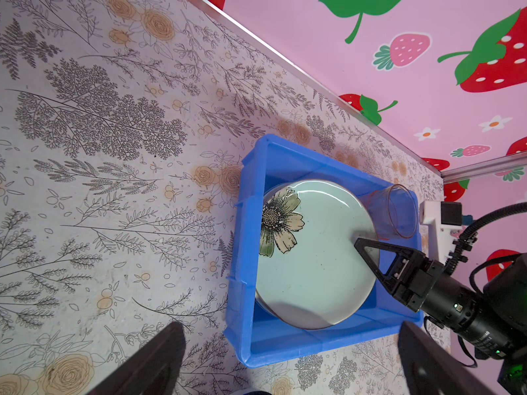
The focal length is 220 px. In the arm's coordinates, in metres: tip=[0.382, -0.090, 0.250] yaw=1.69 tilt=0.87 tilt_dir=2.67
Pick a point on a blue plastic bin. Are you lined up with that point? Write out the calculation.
Blue plastic bin: pixel (266, 340)
Spot straight below the gripper: (188, 285)
Gap right in the picture ≈ 0.080 m
Gap up in the picture ≈ -0.058 m
Picture right, in the arm's axes = (cos(yaw), sin(yaw)) = (cos(1.69), sin(1.69)) = (-0.119, 0.993)
Picture up, in the arm's axes = (-sin(yaw), cos(yaw)) = (-0.993, -0.119)
Move = gap right * picture right + gap up * picture up = 0.080 * (-0.119, 0.993) + (-0.058) * (-0.993, -0.119) = (0.048, 0.086) m
Goal = tip + move = (0.382, -0.090) + (0.048, 0.086) = (0.430, -0.004) m
Length of the move = sqrt(0.048^2 + 0.086^2) = 0.098 m
Lined up (within 0.02 m)? 0.098 >= 0.02, so no
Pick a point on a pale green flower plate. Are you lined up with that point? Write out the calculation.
Pale green flower plate: pixel (314, 277)
Spot straight below the gripper: (188, 285)
Gap right in the picture ≈ 0.163 m
Gap up in the picture ≈ 0.006 m
Picture right, in the arm's axes = (cos(yaw), sin(yaw)) = (cos(1.69), sin(1.69)) = (-0.119, 0.993)
Picture up, in the arm's axes = (-sin(yaw), cos(yaw)) = (-0.993, -0.119)
Move = gap right * picture right + gap up * picture up = 0.163 * (-0.119, 0.993) + 0.006 * (-0.993, -0.119) = (-0.025, 0.161) m
Goal = tip + move = (0.382, -0.090) + (-0.025, 0.161) = (0.357, 0.071) m
Length of the move = sqrt((-0.025)^2 + 0.161^2) = 0.163 m
Lined up (within 0.02 m)? 0.163 >= 0.02, so no
